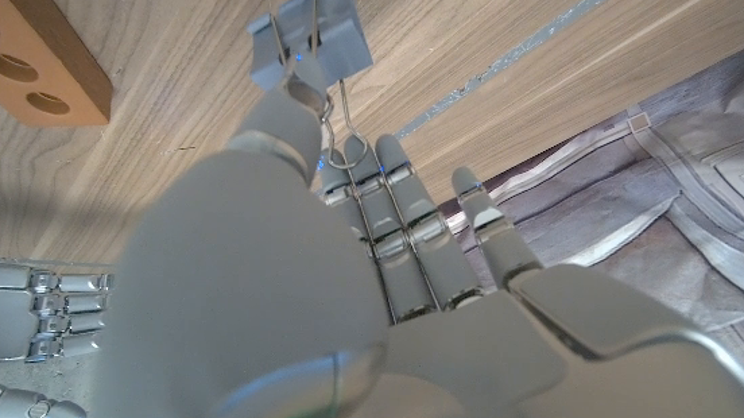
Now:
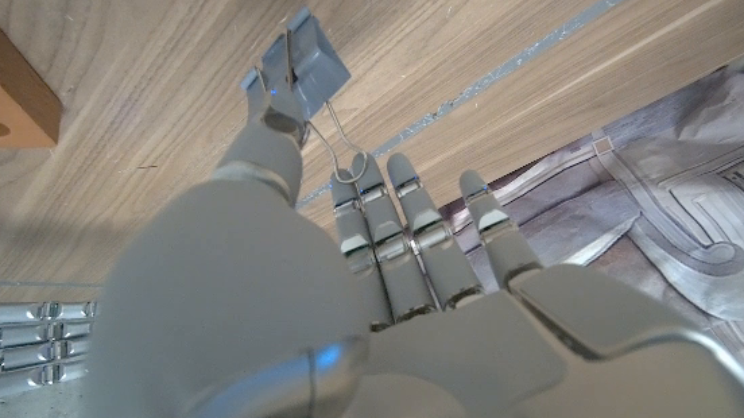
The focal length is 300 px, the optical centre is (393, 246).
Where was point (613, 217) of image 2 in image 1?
[650, 198]
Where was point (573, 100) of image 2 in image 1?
[608, 72]
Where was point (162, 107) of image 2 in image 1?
[200, 86]
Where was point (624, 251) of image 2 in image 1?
[661, 233]
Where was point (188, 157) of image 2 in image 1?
[222, 137]
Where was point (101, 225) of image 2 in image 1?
[144, 207]
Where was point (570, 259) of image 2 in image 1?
[600, 243]
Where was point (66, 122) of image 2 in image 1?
[116, 102]
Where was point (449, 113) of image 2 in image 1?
[477, 89]
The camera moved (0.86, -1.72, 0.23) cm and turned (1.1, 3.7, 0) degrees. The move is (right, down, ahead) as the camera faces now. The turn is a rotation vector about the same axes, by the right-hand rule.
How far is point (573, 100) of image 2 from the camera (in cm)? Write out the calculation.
Match in image 1: (608, 72)
Lens distortion: small, but non-square pixels can throw off triangulation
Depth ≈ 41.1 cm
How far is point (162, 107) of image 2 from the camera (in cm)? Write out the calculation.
Match in image 1: (200, 86)
Lens distortion: small, but non-square pixels can throw off triangulation
Depth ≈ 26.2 cm
